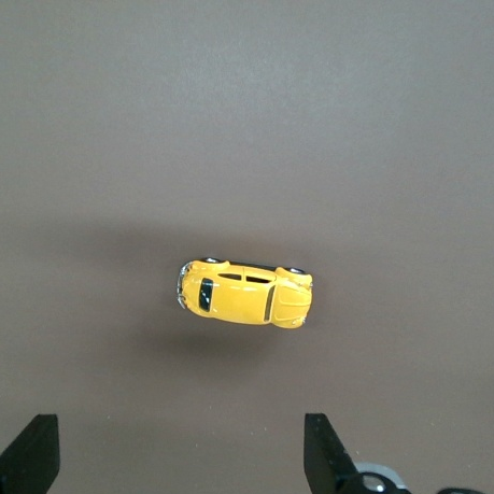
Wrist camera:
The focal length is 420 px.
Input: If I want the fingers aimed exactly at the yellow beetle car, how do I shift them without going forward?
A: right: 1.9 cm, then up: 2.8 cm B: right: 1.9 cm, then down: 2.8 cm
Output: A: right: 1.9 cm, then up: 2.8 cm
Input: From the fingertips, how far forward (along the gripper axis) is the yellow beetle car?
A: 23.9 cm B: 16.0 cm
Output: B: 16.0 cm
